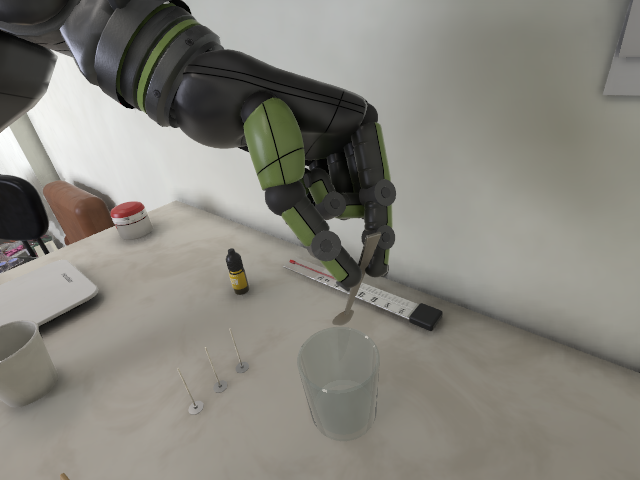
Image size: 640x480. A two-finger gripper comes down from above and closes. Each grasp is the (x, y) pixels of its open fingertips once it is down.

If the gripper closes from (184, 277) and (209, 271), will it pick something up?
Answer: No

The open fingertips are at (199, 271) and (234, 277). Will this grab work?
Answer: No

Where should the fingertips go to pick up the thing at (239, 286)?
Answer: [[223, 272], [248, 267]]

